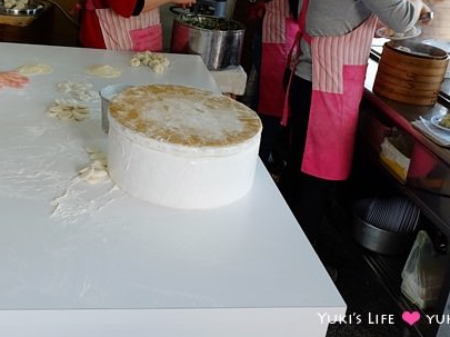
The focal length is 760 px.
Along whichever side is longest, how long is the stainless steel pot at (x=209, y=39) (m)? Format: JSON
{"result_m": 0.31}

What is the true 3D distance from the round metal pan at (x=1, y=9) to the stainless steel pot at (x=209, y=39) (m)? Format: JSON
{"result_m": 1.33}

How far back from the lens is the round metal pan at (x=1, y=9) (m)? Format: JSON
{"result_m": 4.02}

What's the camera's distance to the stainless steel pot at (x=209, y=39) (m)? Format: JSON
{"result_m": 3.23}

